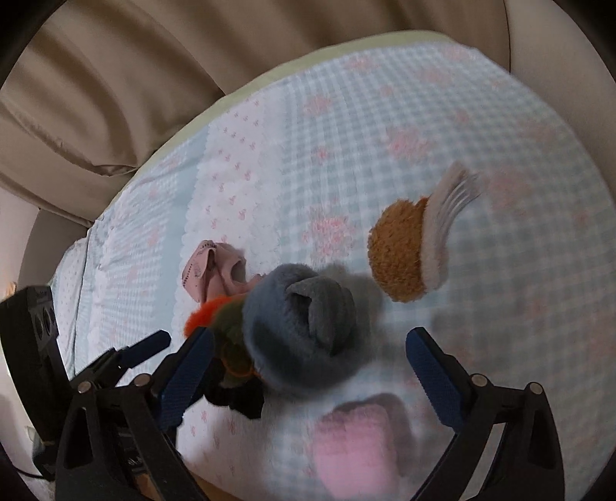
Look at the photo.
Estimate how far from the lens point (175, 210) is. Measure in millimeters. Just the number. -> 363
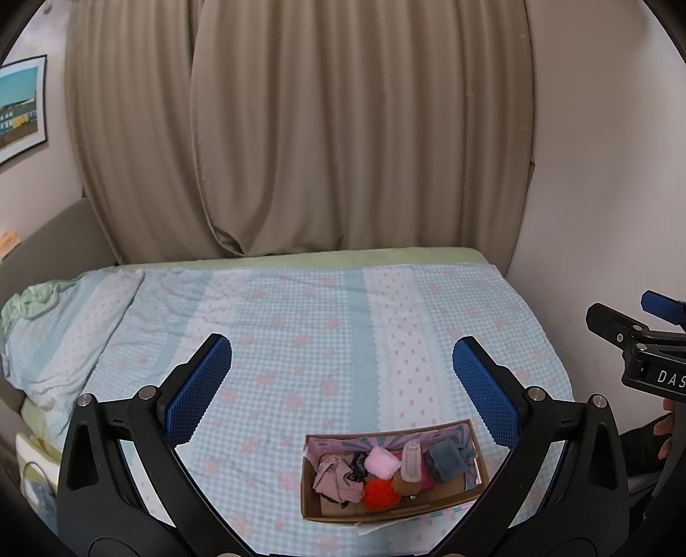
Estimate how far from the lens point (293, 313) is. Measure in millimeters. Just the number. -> 829
